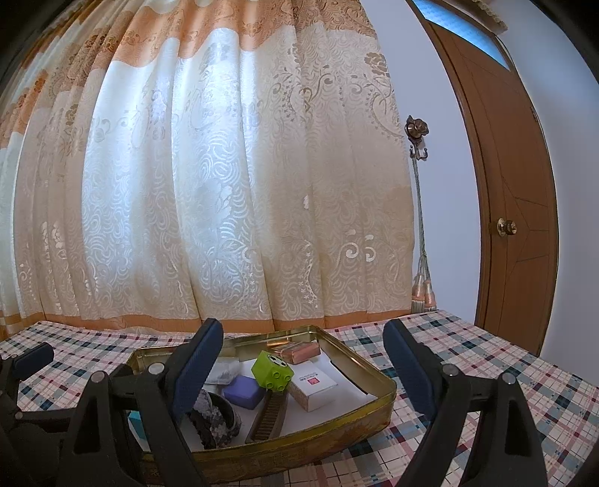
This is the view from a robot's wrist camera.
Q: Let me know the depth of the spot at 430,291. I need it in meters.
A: Its depth is about 0.514 m.
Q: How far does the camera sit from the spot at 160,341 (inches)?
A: I'd estimate 14.9 in.
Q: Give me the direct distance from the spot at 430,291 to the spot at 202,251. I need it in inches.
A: That's roughly 20.9 in.
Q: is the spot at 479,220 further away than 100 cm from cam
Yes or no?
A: no
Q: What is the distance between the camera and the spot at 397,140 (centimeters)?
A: Approximately 39.8 cm.
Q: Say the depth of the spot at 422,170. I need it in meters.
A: It's 0.500 m away.
